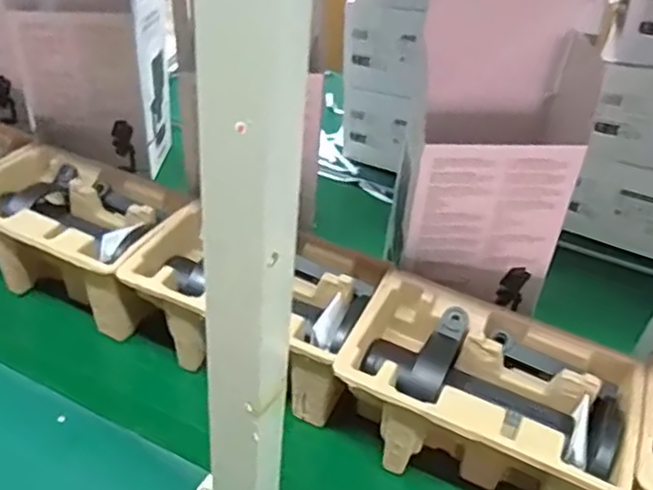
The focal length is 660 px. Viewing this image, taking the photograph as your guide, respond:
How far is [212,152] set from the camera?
0.311m

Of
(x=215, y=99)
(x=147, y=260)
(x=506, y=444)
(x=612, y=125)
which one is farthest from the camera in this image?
(x=612, y=125)

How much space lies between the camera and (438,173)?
594mm

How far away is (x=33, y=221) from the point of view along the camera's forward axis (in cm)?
63.5

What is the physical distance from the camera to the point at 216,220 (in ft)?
1.088

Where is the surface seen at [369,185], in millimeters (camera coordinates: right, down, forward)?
(61, -85, 937)

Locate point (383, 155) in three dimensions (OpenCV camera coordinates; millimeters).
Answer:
(83, -130, 950)

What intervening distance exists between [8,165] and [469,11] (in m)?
0.517

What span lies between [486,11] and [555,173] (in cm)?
16.5

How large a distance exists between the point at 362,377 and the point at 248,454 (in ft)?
0.399

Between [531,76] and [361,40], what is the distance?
280 millimetres

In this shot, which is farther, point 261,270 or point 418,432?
point 418,432

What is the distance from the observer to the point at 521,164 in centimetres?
59.7

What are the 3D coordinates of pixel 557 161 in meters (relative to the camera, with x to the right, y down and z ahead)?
(0.208, -0.075, 0.597)

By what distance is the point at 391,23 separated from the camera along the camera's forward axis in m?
0.844

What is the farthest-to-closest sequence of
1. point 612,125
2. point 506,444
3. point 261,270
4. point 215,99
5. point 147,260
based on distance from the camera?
1. point 612,125
2. point 147,260
3. point 506,444
4. point 261,270
5. point 215,99

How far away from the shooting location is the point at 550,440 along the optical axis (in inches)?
19.09

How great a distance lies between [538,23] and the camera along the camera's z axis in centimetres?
63.0

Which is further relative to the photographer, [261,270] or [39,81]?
[39,81]

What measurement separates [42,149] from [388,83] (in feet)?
1.472

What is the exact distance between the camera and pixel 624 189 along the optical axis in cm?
81.1

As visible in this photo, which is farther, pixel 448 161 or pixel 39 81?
pixel 39 81

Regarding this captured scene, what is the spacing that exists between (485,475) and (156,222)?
1.279ft
